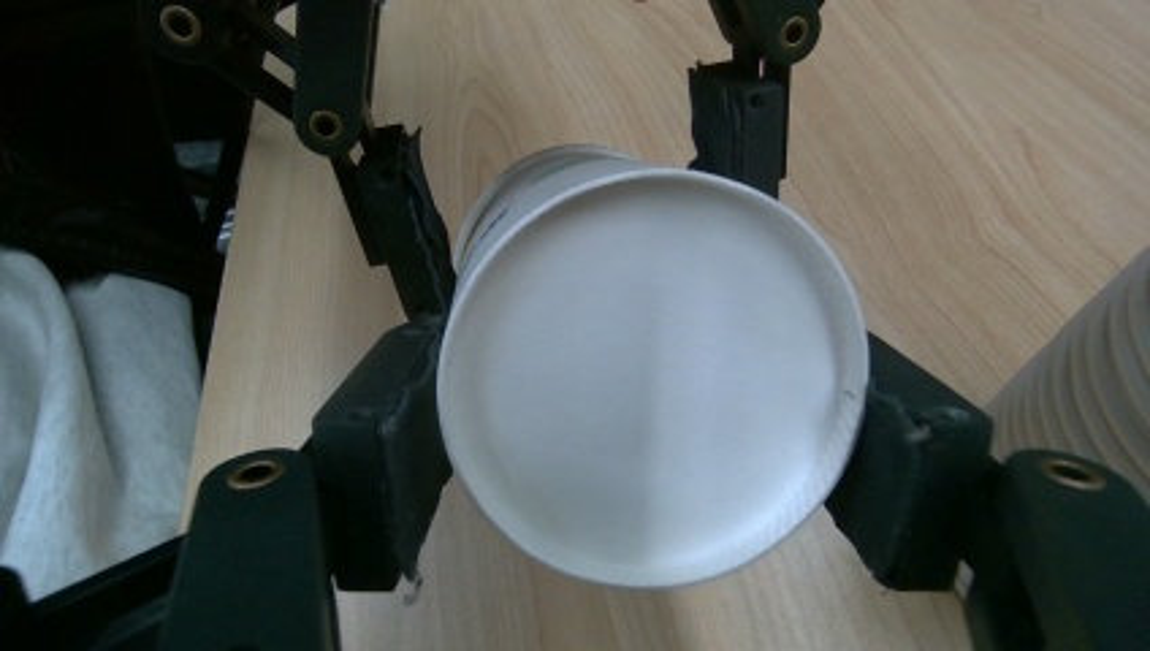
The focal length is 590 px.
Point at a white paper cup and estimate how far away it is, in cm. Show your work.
Pixel: (652, 359)
Edges: (445, 341), (861, 405)
Size in the image = √((861 − 445)² + (405 − 341)²) = 421 px
True size ≈ 5.3 cm
Distance from the camera = focal length × true size / size in the image = 590 × 5.3 / 421 = 7.4 cm
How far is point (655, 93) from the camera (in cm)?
29.4
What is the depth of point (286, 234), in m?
0.273
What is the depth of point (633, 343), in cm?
7.4
